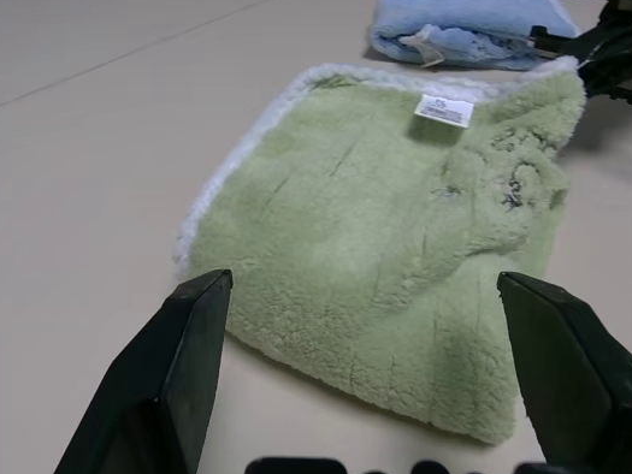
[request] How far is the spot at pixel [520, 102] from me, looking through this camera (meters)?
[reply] 0.205 m
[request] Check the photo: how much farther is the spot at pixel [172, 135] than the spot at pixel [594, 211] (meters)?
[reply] 0.061 m
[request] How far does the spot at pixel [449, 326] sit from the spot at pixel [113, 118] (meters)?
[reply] 0.293 m
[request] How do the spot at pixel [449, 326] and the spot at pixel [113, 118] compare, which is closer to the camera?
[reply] The spot at pixel [449, 326]
